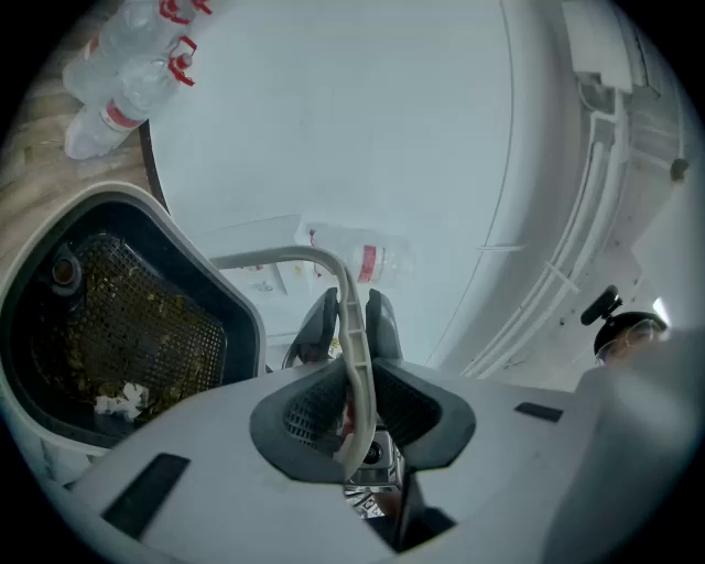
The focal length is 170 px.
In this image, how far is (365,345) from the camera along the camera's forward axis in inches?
4.10

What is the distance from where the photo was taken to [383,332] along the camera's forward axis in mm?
108

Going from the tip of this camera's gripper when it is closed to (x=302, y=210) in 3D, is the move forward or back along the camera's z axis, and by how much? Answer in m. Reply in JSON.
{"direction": "forward", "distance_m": 0.645}

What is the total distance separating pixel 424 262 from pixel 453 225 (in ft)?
1.002

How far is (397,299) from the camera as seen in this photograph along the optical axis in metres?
1.198

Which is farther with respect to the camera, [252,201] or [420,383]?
[252,201]

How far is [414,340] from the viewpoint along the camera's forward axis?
162.0 cm

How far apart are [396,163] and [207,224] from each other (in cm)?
100.0

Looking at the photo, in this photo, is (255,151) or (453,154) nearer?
(255,151)

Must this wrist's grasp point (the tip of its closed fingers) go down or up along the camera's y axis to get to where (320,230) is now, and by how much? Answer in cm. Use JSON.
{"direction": "up", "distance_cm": 30.4}

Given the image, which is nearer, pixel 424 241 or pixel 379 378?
pixel 379 378

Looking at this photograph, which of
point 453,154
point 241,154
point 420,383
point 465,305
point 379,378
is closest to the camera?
point 420,383

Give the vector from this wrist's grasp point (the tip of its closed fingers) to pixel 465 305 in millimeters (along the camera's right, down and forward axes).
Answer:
(1045, 187, 1299)

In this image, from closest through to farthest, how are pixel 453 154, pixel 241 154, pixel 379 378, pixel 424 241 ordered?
pixel 379 378
pixel 241 154
pixel 453 154
pixel 424 241

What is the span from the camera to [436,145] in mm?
648

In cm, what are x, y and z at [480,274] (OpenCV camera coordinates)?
(106.7, -4.8, 121.5)

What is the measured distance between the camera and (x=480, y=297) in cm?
137.7

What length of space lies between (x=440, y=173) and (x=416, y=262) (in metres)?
0.553

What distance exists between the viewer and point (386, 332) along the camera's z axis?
0.356ft

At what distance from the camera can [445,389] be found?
0.207ft

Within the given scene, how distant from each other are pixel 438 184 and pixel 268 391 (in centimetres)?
103.9

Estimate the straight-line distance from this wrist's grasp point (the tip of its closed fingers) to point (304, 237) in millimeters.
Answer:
761

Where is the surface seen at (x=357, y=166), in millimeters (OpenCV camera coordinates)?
(11, -523, 677)

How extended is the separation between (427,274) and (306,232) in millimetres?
854

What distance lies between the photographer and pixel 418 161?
69.2 centimetres

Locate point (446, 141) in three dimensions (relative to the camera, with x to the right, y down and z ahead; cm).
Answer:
(46.7, -71.0, 63.6)

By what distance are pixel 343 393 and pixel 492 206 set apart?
1368 mm
